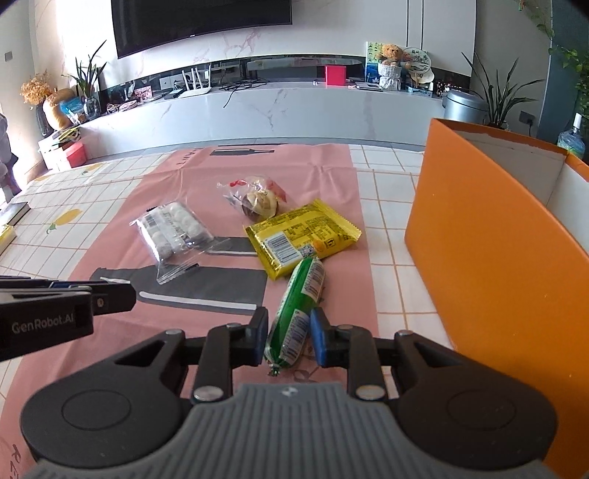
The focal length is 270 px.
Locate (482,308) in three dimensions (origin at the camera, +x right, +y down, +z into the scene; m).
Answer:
(0.108, 0.034, 0.126)

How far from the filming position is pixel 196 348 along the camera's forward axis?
0.09 meters

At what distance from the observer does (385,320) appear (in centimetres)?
17.9

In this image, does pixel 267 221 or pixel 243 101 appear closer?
pixel 267 221

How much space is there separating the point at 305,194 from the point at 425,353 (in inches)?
9.37

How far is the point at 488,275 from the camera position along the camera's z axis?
121 millimetres

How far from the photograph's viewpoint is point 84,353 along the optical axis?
0.16 meters

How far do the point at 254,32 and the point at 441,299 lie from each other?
1781mm

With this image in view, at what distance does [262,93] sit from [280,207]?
137.7 cm

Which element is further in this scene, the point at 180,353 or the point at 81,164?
the point at 81,164

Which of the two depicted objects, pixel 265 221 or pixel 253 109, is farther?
pixel 253 109

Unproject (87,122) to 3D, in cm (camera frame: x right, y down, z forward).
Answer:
(-149.3, -91.8, 145.0)

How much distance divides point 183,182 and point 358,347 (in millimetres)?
322

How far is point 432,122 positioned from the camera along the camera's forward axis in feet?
0.53

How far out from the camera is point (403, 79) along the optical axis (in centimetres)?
134.6

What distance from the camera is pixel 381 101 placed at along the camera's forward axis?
132.2 cm

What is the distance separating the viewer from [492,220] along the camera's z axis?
0.12m
